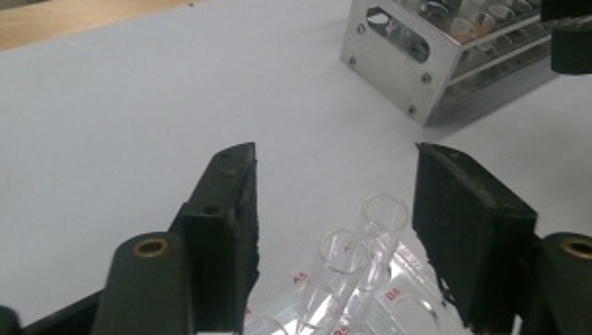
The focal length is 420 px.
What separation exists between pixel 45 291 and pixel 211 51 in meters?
0.227

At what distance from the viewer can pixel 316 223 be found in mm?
256

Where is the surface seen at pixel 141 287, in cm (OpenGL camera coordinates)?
(-2.3, -1.8, -6.2)

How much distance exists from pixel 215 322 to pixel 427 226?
5.2 centimetres

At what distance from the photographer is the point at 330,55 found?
0.376 m

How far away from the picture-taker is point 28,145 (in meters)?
0.271

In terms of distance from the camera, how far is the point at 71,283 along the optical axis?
0.703 ft

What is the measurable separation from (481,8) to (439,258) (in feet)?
0.885

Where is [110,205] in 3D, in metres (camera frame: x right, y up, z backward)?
(-0.110, -0.022, -0.248)

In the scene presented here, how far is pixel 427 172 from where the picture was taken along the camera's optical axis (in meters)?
0.099

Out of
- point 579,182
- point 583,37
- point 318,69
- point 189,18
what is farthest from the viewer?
point 189,18

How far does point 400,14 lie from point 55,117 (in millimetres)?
252

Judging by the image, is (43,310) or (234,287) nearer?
(234,287)

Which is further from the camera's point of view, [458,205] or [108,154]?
[108,154]

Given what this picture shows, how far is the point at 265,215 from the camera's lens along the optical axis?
256 millimetres

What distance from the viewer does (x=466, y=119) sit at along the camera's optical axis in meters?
0.336

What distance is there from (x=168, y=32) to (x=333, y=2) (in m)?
0.174

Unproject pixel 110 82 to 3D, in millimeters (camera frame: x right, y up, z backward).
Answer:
(-142, 65, -321)

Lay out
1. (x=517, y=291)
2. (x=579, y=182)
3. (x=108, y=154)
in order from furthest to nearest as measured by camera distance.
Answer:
(x=579, y=182)
(x=108, y=154)
(x=517, y=291)

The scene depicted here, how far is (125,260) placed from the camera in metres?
0.069

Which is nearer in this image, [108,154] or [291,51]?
[108,154]

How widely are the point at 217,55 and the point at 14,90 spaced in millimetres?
153

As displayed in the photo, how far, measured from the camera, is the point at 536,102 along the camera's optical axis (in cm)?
36.1
